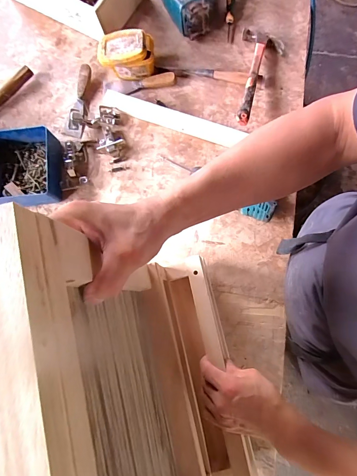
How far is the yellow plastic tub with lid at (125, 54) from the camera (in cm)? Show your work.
Endpoints: (97, 54), (154, 54)
Physical size ~ 12.8 cm
Size in pixels = 154 - 97 = 57 px
Focal length ~ 280 px
Depth = focal length * physical size / size in pixels = 280 * 12.8 / 57 = 62.9 cm
